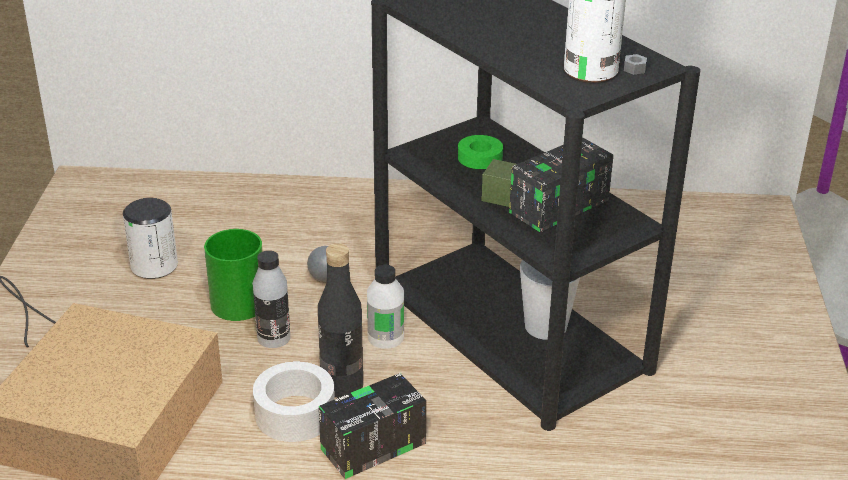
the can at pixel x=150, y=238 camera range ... 1.94 metres
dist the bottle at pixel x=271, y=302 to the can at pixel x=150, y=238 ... 0.26 metres
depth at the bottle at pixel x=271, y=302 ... 1.80 metres
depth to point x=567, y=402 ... 1.74 metres
